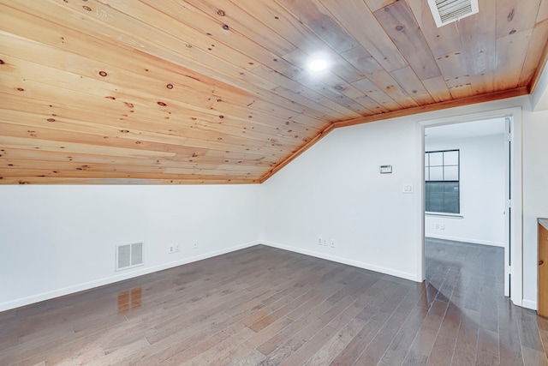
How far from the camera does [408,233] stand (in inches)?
126

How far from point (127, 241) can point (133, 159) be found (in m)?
1.16

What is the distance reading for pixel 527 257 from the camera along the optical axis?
2480 mm

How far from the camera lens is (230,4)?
52.1 inches

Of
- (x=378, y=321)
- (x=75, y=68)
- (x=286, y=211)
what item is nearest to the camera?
(x=75, y=68)

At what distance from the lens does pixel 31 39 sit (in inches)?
55.2

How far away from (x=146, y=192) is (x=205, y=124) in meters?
1.48

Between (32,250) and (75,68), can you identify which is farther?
(32,250)

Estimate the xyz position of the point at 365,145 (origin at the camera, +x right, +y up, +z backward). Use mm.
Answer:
(1293, 534, -3604)

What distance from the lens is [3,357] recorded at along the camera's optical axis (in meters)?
1.81

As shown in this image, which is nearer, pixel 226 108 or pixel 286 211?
pixel 226 108

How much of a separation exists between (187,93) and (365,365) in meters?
2.48

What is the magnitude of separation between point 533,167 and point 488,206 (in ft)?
10.2

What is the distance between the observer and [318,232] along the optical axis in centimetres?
416

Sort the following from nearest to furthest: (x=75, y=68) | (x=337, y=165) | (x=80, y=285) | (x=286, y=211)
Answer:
(x=75, y=68), (x=80, y=285), (x=337, y=165), (x=286, y=211)

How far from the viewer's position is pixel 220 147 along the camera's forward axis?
128 inches

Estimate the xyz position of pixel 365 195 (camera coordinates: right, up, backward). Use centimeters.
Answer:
(129, -18, -360)

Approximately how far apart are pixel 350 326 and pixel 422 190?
1.87 m

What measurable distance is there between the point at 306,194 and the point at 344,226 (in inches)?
33.8

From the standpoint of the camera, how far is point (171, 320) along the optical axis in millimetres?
2314

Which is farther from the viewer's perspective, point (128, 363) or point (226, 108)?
point (226, 108)

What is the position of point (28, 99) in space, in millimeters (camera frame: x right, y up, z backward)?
(-1678, 568, -1738)

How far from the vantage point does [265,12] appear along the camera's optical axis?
1384 millimetres
